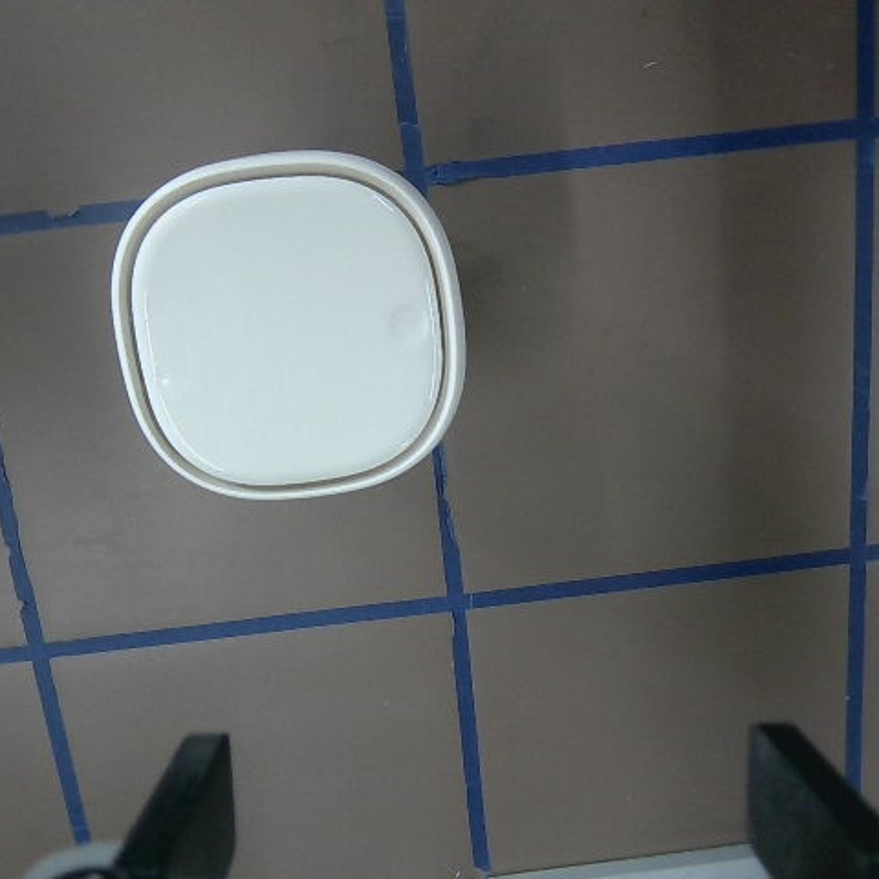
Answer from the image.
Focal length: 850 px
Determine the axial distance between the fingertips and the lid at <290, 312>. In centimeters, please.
about 16.8 centimeters

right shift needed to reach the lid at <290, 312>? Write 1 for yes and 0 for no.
0

